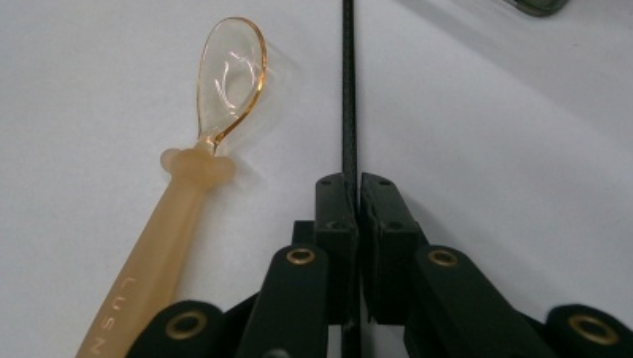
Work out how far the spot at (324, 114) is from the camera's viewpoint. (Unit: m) About 0.127 m
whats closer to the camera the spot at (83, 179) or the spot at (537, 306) The spot at (537, 306)
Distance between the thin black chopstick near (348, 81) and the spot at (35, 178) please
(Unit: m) About 0.120 m
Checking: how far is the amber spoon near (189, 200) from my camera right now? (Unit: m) About 0.111 m
